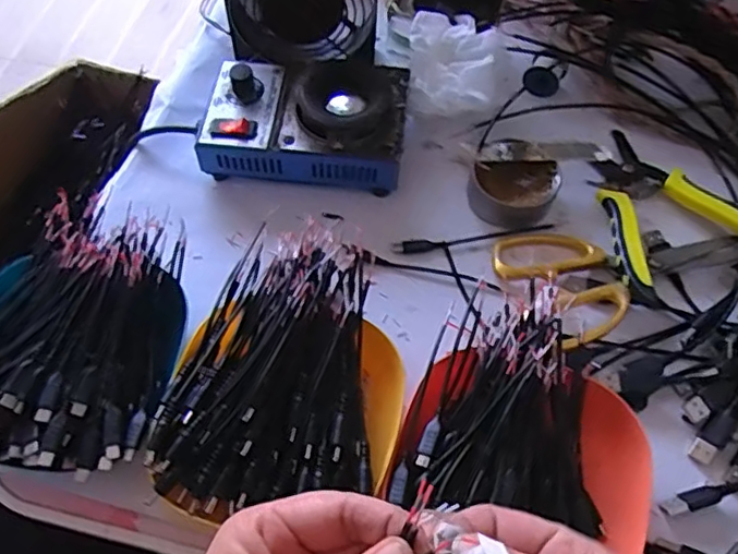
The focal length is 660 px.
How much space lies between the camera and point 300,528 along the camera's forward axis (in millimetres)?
250

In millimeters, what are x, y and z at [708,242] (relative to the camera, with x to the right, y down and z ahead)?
(240, -24, 473)

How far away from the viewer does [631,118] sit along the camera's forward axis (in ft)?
1.752

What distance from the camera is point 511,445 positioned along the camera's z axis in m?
0.361

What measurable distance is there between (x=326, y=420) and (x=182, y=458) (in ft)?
0.266

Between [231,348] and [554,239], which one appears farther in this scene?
[554,239]

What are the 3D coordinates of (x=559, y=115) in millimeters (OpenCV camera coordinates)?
(151, -129, 526)

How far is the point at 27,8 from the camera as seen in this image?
1.366 metres

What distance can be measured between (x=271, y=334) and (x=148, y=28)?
1203mm

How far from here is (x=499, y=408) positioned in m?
0.369

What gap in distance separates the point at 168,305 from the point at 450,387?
0.598 feet

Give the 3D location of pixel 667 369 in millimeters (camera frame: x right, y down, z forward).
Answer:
(189, 58, 421)

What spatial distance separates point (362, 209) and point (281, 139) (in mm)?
81

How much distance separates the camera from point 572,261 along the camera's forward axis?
18.14 inches

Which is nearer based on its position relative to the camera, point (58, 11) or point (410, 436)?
point (410, 436)

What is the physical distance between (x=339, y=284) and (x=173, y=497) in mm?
156

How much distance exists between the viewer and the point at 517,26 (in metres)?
0.552

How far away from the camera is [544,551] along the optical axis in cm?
25.4

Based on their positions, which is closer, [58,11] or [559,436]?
[559,436]

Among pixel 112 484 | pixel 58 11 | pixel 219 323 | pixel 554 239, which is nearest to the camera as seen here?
pixel 112 484

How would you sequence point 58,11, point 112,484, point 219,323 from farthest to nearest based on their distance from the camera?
point 58,11 → point 219,323 → point 112,484

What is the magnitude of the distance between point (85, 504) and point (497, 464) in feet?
0.786

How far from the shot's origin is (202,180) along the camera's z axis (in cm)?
50.7
